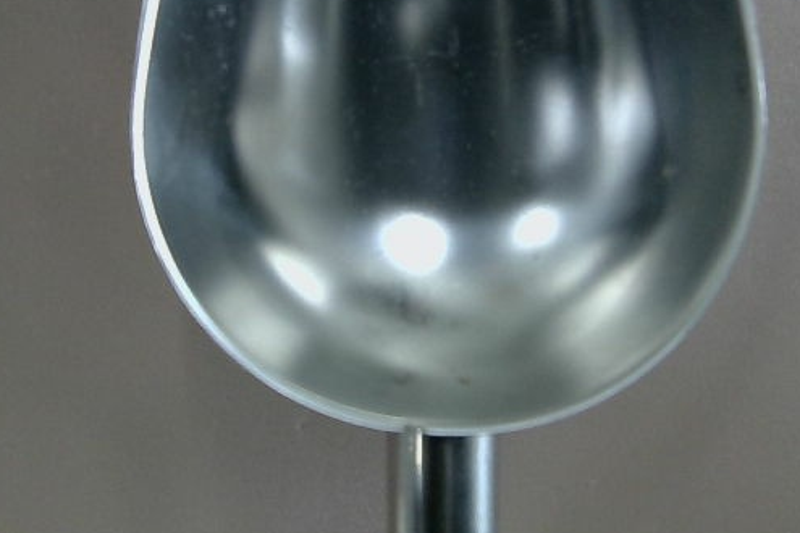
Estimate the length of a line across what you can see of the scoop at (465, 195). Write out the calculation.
Real span ≈ 13.1 cm
Endpoints: (139, 195), (753, 195)
Span in the image = 753 − 139 = 614 px
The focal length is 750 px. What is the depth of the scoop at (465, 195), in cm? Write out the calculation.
Distance from the camera = focal length × real span ÷ span in the image = 750 × 13.1 ÷ 614 = 16.0 cm
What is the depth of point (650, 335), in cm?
14.3
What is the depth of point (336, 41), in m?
0.15
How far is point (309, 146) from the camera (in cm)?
15.1
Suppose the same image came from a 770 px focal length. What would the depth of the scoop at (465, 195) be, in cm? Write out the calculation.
Distance from the camera = focal length × real span ÷ span in the image = 770 × 13.1 ÷ 614 = 16.4 cm
